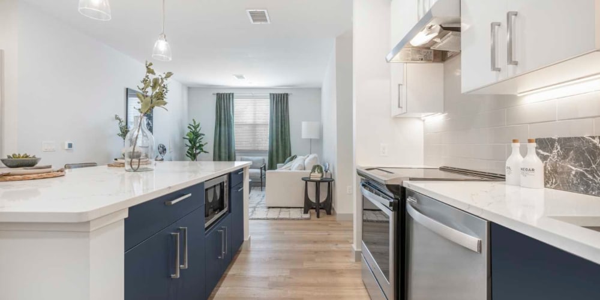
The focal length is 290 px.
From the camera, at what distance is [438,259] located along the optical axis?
3.65 feet

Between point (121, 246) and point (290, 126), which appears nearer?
point (121, 246)

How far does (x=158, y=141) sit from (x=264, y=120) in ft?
8.82

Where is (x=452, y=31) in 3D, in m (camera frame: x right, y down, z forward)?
(0.85, -0.66, 1.62)

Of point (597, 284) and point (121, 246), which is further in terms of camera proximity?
point (121, 246)

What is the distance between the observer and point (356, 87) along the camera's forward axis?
2564 millimetres

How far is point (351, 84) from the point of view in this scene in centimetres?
413

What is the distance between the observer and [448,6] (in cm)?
142

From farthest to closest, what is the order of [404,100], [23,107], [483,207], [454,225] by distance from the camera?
[23,107] > [404,100] > [454,225] > [483,207]

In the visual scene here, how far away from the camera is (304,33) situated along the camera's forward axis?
399cm

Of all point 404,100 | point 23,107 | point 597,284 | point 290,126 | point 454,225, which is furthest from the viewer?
point 290,126

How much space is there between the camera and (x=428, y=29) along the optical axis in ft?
5.16

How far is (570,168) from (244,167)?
95.9 inches

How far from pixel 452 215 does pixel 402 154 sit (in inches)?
61.5

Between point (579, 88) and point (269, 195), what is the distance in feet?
13.4

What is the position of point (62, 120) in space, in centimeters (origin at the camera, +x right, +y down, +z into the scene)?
(-303, -38, 370)

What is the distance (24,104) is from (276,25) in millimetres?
2989

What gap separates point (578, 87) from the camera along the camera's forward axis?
1135 mm

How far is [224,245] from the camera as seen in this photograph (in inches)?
85.9

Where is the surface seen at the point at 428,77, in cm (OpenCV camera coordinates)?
(97, -54, 217)

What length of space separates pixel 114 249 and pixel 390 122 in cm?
220

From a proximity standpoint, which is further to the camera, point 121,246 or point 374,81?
point 374,81

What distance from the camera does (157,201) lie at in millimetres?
1157
